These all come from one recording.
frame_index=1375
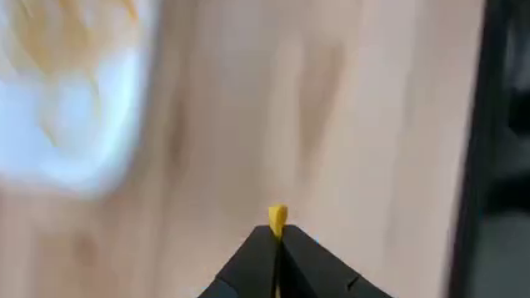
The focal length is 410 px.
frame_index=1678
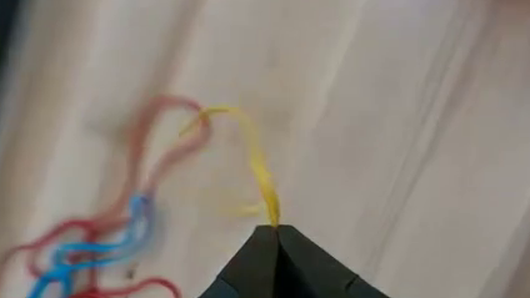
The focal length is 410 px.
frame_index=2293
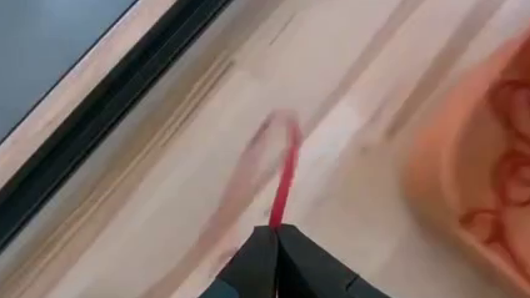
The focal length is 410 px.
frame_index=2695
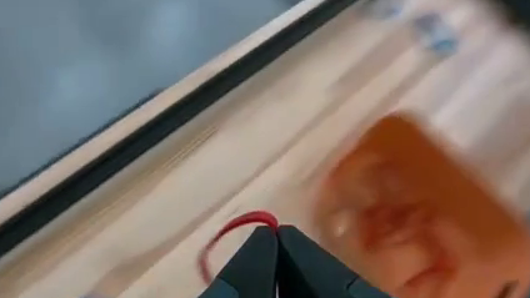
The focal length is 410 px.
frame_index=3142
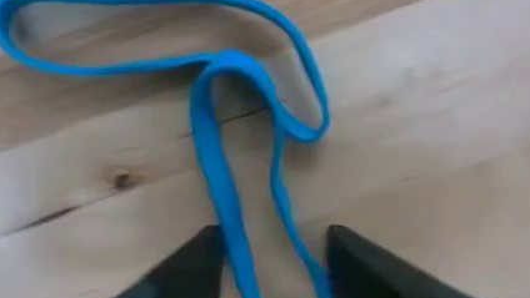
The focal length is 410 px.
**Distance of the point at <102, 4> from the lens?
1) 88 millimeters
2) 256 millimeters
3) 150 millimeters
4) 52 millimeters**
1

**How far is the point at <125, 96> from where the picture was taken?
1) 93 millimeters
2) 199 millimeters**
1

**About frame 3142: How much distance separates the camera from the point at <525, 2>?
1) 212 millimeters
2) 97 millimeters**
2

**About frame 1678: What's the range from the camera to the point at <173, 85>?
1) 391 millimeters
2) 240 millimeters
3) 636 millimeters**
2

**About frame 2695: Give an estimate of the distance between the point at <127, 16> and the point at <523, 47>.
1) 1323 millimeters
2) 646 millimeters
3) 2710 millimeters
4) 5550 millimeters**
1

